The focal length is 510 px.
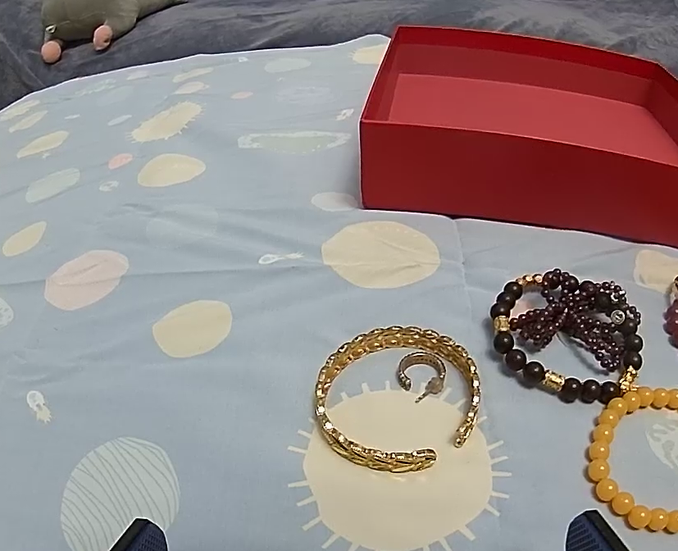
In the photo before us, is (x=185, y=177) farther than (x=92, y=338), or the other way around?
(x=185, y=177)

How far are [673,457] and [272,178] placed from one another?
251 millimetres

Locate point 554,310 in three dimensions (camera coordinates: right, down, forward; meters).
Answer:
(0.086, 0.012, 0.190)

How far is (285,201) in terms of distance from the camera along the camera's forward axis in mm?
275

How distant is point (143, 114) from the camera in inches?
16.33

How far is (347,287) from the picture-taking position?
8.57 inches

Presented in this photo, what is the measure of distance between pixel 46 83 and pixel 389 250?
108.9 centimetres

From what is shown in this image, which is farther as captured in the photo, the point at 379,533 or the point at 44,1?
the point at 44,1

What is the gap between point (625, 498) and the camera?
0.130m

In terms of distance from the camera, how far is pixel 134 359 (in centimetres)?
19.5

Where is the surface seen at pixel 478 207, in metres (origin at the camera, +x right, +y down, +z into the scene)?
(0.070, -0.036, 0.248)

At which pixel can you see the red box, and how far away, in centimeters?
[559,168], 22.4 centimeters

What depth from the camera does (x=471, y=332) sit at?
0.636ft

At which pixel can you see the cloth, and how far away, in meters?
(166,250), 0.250 meters

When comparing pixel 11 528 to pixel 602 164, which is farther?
pixel 602 164

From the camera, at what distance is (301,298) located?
0.703 ft

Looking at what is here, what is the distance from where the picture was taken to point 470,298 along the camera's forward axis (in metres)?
0.209

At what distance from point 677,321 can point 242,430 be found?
189mm

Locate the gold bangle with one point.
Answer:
(397, 412)

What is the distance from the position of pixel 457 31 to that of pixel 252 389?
1.201ft
